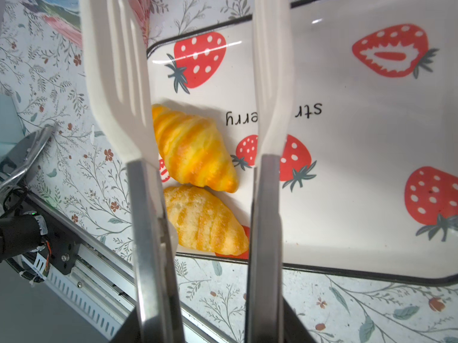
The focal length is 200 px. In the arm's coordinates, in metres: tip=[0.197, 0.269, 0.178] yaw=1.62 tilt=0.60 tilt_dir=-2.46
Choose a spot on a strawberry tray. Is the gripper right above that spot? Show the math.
Strawberry tray: pixel (363, 155)
Going straight down, the gripper lands at: (260, 220)
Gap right in the image ~ 0.104 m
Gap up in the image ~ 0.070 m
Image right, in the arm's axes = (cos(yaw), sin(yaw)) = (cos(1.62), sin(1.62)) = (-0.049, 0.999)
Image up, in the arm's axes = (-sin(yaw), cos(yaw)) = (-0.999, -0.049)
Move = gap right * image right + gap up * image up = 0.104 * (-0.049, 0.999) + 0.070 * (-0.999, -0.049) = (-0.075, 0.100) m
Goal = tip + move = (0.197, 0.269) + (-0.075, 0.100) = (0.122, 0.369) m
Distance to move = sqrt((-0.075)**2 + 0.100**2) = 0.125 m
Lined up (within 0.02 m)? 0.125 >= 0.02, so no
